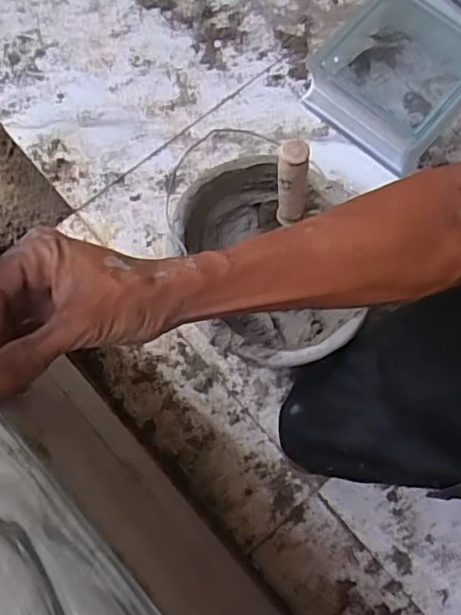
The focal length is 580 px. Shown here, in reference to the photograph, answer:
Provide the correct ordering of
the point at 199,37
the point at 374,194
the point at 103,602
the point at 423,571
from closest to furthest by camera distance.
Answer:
the point at 103,602 < the point at 374,194 < the point at 423,571 < the point at 199,37

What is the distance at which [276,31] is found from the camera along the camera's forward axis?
2.974ft

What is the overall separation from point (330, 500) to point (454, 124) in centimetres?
56.8

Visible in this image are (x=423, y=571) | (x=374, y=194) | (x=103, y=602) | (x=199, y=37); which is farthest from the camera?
(x=199, y=37)

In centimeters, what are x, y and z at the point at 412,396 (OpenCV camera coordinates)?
(17.5, 8.6, 55.2)

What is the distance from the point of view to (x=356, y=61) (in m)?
0.83

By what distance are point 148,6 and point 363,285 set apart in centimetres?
73.3

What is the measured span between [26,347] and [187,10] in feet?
2.53

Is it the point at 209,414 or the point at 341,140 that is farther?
the point at 341,140

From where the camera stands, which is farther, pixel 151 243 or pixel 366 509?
pixel 151 243

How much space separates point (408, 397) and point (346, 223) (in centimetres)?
22.9

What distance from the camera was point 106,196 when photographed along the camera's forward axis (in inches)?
33.36

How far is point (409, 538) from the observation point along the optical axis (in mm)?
709

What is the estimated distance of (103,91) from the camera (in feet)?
2.93

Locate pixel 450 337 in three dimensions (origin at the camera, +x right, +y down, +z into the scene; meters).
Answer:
(0.210, 0.029, 0.545)

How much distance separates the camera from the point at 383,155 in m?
0.80

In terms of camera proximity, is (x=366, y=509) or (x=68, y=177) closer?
(x=366, y=509)

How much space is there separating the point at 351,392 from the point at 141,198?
428 mm

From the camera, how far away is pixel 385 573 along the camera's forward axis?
2.293ft

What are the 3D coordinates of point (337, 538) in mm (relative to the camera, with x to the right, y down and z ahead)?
(133, 286, 713)

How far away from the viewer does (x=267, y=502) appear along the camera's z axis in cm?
72.6

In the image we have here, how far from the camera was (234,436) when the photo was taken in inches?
29.49

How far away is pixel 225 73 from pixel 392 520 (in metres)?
0.68
